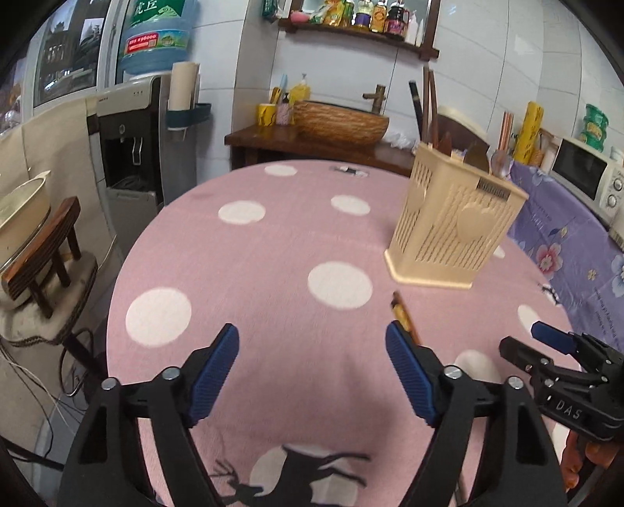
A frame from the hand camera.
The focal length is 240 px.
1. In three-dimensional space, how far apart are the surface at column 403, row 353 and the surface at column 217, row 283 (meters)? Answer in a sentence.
The 3D distance between the surface at column 403, row 353 and the surface at column 217, row 283 comes to 0.199 m.
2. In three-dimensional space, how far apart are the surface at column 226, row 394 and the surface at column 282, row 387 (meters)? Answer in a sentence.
The 3D distance between the surface at column 226, row 394 and the surface at column 282, row 387 comes to 0.044 m.
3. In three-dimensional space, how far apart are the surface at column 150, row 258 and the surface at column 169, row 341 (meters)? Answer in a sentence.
The 3D distance between the surface at column 150, row 258 and the surface at column 169, row 341 comes to 0.122 m.
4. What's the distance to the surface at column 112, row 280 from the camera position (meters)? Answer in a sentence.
In this image, the depth of the surface at column 112, row 280 is roughly 0.841 m.
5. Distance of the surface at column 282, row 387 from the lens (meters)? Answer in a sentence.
From where the picture was taken, the surface at column 282, row 387 is about 0.163 m away.
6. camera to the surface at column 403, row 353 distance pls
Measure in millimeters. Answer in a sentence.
From the viewpoint of this photo, the surface at column 403, row 353 is 86 mm away.
